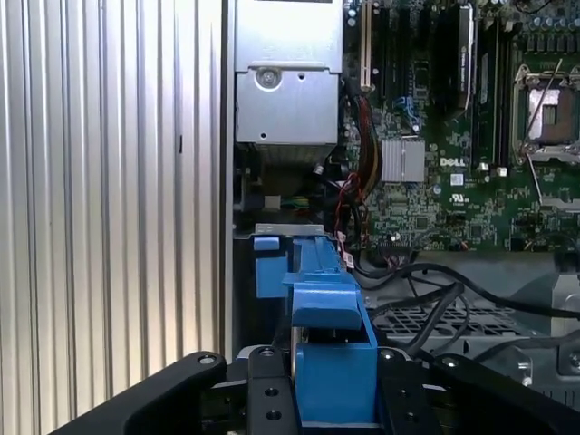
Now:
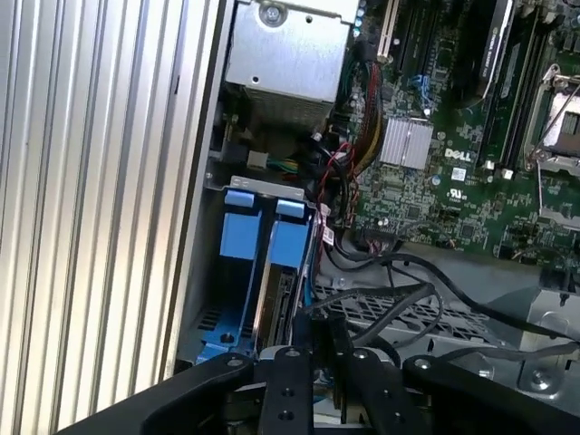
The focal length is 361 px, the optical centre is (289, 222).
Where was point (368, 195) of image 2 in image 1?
[376, 214]
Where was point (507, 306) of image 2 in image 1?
[530, 296]
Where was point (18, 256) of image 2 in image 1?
[56, 330]
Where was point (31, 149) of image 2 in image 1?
[55, 228]
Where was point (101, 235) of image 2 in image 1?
[131, 296]
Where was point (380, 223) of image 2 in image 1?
[393, 238]
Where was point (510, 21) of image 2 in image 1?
[475, 38]
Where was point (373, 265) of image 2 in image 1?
[395, 279]
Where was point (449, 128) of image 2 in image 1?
[439, 139]
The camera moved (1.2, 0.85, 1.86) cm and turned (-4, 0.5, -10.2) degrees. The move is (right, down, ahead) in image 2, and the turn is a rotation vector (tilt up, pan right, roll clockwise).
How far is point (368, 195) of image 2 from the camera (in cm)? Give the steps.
In image 1: (376, 214)
Lens distortion: small
Corrected for the turn = (376, 214) rotated by (4, -0.5, 10.2) degrees = (375, 204)
Shift in y = 204 − 195 = 9 px, too small to triangulate
Depth ≈ 35.3 cm
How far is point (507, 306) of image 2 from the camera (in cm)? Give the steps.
In image 1: (530, 296)
Lens distortion: small
Corrected for the turn = (530, 296) rotated by (4, -0.5, 10.2) degrees = (507, 310)
Shift in y = 310 − 306 = 4 px, too small to triangulate
Depth ≈ 30.9 cm
